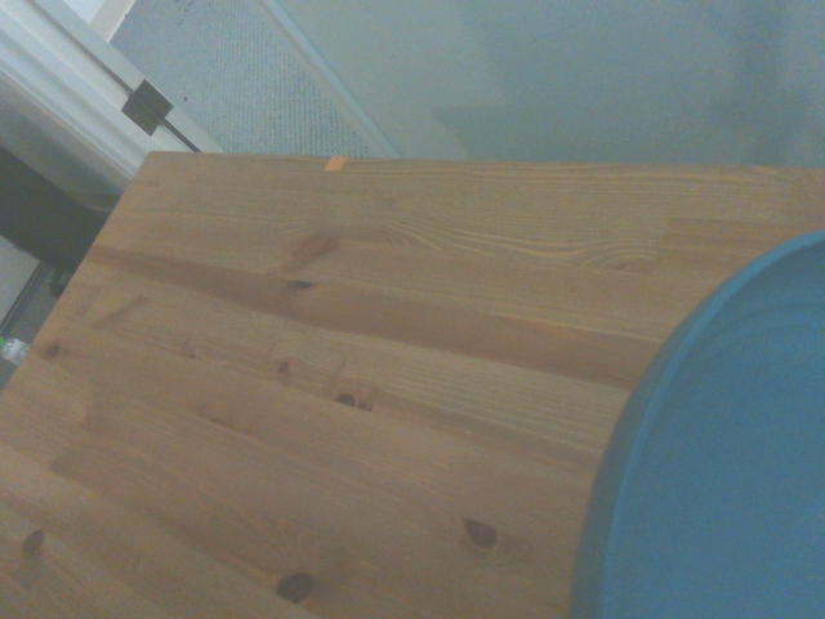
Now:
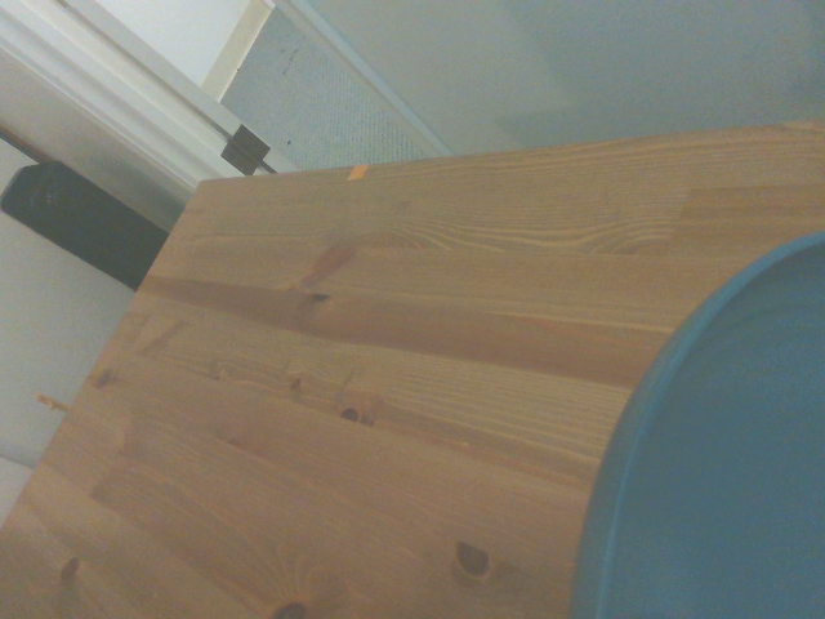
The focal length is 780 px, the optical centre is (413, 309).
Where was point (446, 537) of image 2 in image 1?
[454, 513]
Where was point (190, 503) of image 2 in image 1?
[172, 478]
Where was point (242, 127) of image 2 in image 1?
[145, 82]
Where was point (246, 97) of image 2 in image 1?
[137, 45]
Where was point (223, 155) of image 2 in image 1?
[124, 110]
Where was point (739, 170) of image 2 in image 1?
[714, 206]
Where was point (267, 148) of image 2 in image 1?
[170, 106]
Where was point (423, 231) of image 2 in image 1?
[410, 230]
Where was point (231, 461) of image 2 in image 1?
[216, 438]
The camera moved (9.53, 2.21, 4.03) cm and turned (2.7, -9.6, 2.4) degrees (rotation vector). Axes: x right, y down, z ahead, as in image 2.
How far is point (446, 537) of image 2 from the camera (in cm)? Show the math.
Same point in image 1: (454, 513)
Lens distortion: small
With the camera's turn undone = (454, 513) rotated by (-2.7, 9.6, -2.4) degrees = (599, 554)
Shift in x = 599 - 446 = 153 px
Pixels from centre = 599 - 413 = 186 px
Depth = (focal length * move right - pixels from centre * move ahead) / shift = (780 * 9.53 - 186 * 4.03) / 153 = (7433.4 - 749.58) / 153 = 6683.82 / 153 = 43.7 cm
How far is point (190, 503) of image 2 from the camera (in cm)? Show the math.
Same point in image 1: (172, 478)
Lens distortion: small
With the camera's turn undone = (172, 478) rotated by (-2.7, 9.6, -2.4) degrees = (315, 517)
Shift in x = 315 - 190 = 125 px
Pixels from centre = 315 - 413 = -98 px
Depth = (focal length * move right - pixels from centre * move ahead) / shift = (780 * 9.53 - (-98) * 4.03) / 125 = (7433.4 - (-394.94)) / 125 = 7828.34 / 125 = 62.6 cm
